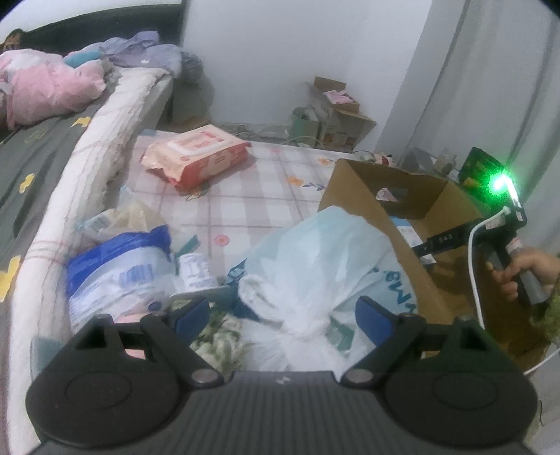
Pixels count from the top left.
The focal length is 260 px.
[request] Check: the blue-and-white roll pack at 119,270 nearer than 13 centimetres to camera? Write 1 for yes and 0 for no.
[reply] 0
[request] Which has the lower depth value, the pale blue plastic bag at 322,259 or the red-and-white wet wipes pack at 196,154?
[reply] the pale blue plastic bag
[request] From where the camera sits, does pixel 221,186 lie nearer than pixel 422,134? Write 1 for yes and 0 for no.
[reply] 1
